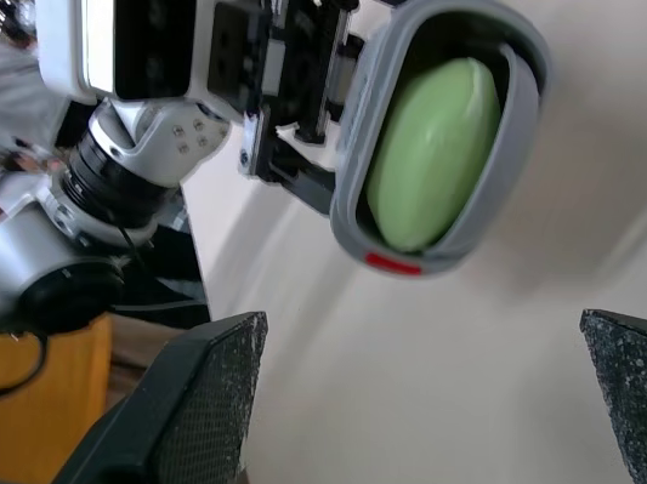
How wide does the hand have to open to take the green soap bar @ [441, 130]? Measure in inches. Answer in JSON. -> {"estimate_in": 1.1}
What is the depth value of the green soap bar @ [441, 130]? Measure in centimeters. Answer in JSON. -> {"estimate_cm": 11.0}
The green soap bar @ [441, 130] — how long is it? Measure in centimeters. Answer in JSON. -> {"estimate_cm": 4.9}
